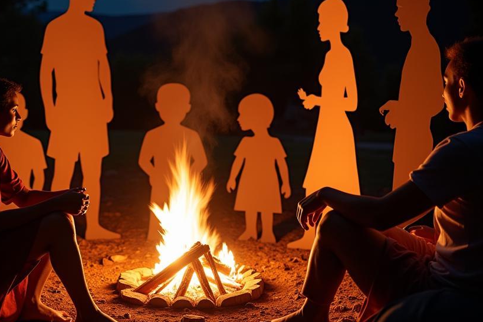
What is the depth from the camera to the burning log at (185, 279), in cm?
587.9
